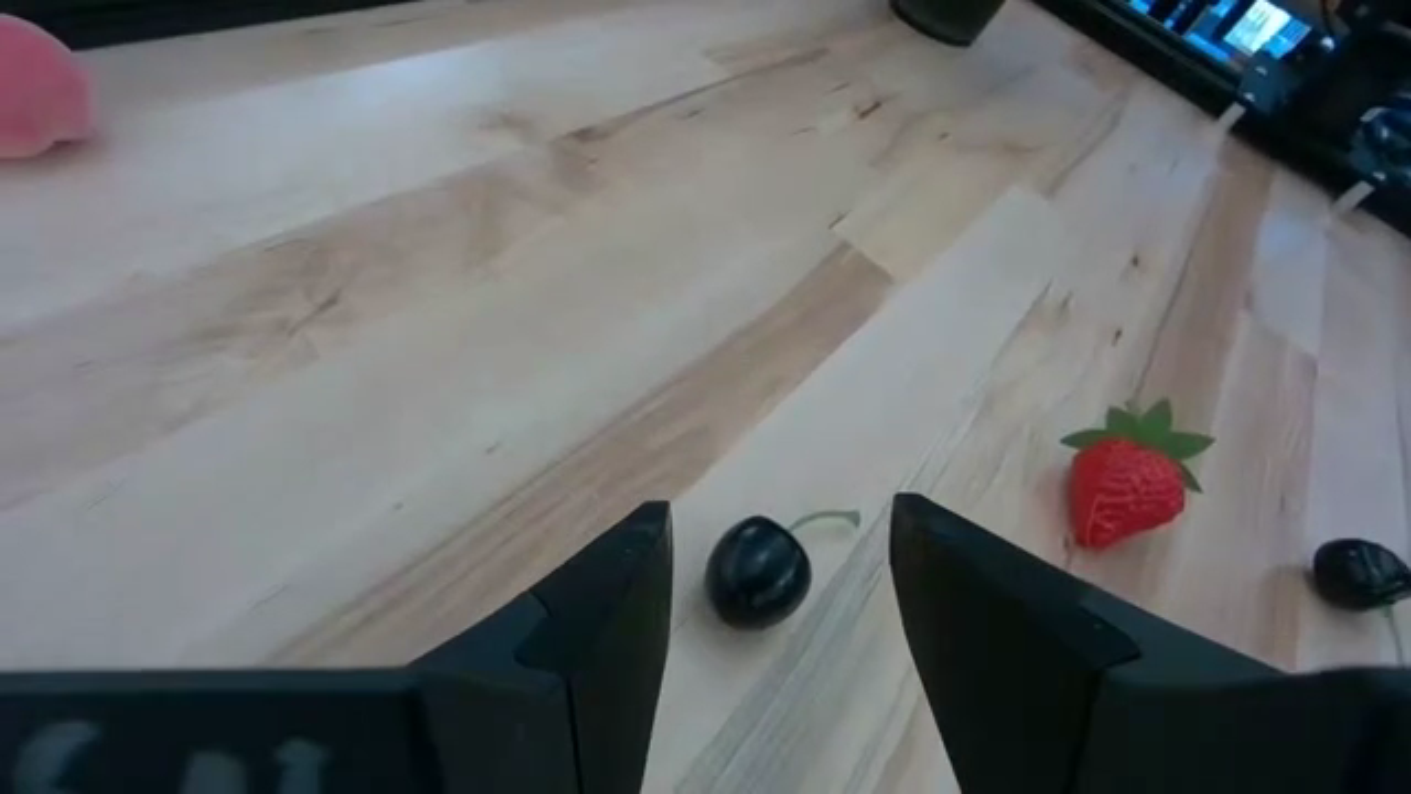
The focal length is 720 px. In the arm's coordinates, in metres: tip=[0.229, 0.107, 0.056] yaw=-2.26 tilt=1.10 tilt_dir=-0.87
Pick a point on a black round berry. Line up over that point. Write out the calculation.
Black round berry: at (757, 572)
Spot straight below the gripper: (651, 685)
Error right in the image ≈ 0.019 m
Error up in the image ≈ 0.022 m
Image right, in the arm's axes = (cos(yaw), sin(yaw)) = (cos(-2.26), sin(-2.26)) = (-0.636, -0.772)
Image up, in the arm's axes = (-sin(yaw), cos(yaw)) = (0.772, -0.636)
Move = error right · image right + error up · image up = 0.019 · (-0.636, -0.772) + 0.022 · (0.772, -0.636) = (0.005, -0.029) m
New position = tip + move = (0.229, 0.107) + (0.005, -0.029) = (0.234, 0.078) m
Length of the move = √(0.005² + (-0.029)²) = 0.029 m
Lined up before the move (within 0.02 m)? 0.029 ≥ 0.02, so no
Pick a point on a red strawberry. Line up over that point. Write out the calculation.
Red strawberry: at (1125, 486)
Spot straight below the gripper: (651, 685)
Error right in the image ≈ 0.142 m
Error up in the image ≈ 0.070 m
Image right, in the arm's axes = (cos(yaw), sin(yaw)) = (cos(-2.26), sin(-2.26)) = (-0.636, -0.772)
Image up, in the arm's axes = (-sin(yaw), cos(yaw)) = (0.772, -0.636)
Move = error right · image right + error up · image up = 0.142 · (-0.636, -0.772) + 0.070 · (0.772, -0.636) = (-0.036, -0.154) m
New position = tip + move = (0.229, 0.107) + (-0.036, -0.154) = (0.193, -0.047) m
Length of the move = √((-0.036)² + (-0.154)²) = 0.158 m
Lined up before the move (within 0.02 m)? 0.158 ≥ 0.02, so no
